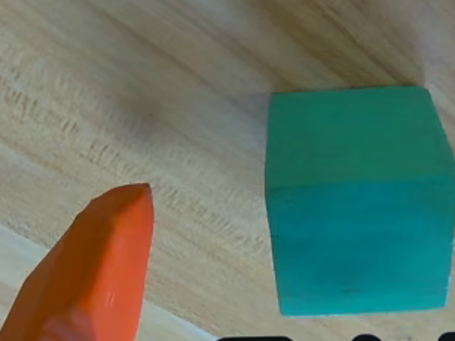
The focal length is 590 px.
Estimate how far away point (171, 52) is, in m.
0.145
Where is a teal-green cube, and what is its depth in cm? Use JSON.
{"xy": [363, 177], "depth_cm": 12.0}
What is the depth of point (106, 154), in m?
0.163
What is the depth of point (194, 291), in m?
0.195
